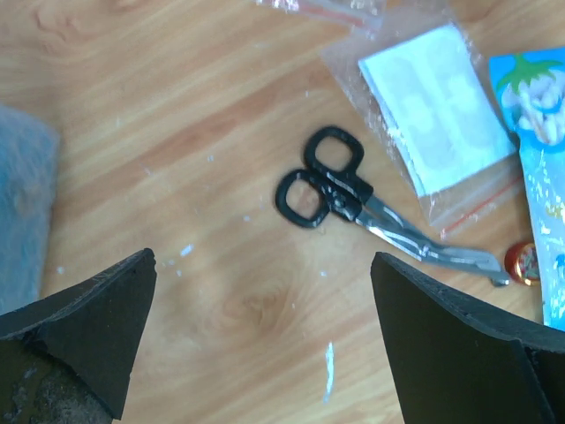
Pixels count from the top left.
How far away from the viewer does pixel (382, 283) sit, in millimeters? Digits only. 139
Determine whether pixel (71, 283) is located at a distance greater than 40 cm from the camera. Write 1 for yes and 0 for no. 0
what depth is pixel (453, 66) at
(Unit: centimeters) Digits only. 23.3
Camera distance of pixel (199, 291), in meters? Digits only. 0.212
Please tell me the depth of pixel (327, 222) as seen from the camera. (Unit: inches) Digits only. 8.8
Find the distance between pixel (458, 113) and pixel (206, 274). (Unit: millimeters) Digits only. 176
